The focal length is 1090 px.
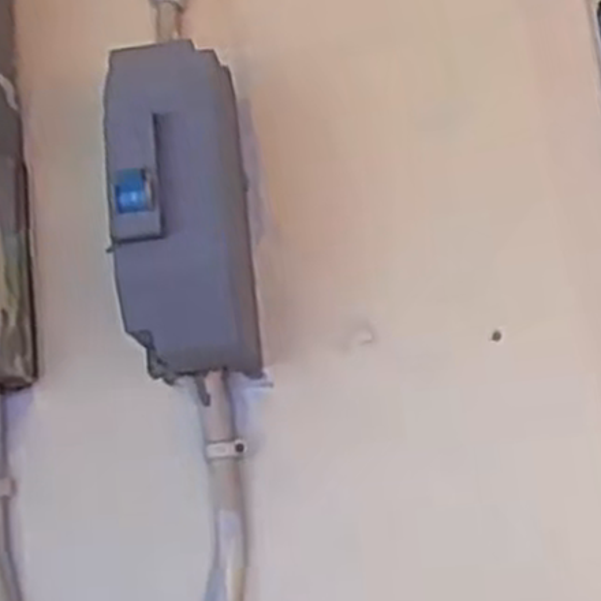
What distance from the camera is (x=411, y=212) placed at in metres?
0.439

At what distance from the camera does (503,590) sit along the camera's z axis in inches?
15.85

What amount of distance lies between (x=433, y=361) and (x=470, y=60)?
12.5 centimetres

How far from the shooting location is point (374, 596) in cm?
40.3

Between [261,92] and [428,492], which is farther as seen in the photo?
[261,92]

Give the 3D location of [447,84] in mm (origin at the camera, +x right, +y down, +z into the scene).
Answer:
(60, -89, 447)

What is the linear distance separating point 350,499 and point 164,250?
0.386ft

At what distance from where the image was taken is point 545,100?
1.440ft

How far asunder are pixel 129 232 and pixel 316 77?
0.127m

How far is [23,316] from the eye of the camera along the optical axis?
43.5 centimetres

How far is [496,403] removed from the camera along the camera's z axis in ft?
1.358

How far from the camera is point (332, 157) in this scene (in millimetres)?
445

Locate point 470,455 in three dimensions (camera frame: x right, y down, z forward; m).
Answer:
(0.063, 0.058, 0.412)

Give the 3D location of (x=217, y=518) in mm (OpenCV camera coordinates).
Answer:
(-31, 81, 409)

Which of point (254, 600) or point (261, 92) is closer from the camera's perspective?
point (254, 600)

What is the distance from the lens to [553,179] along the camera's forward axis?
1.422 ft

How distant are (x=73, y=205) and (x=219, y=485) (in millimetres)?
132

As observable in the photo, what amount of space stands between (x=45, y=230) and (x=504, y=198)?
18.7 centimetres

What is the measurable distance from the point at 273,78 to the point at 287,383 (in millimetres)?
128

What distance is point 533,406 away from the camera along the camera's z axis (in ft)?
1.353
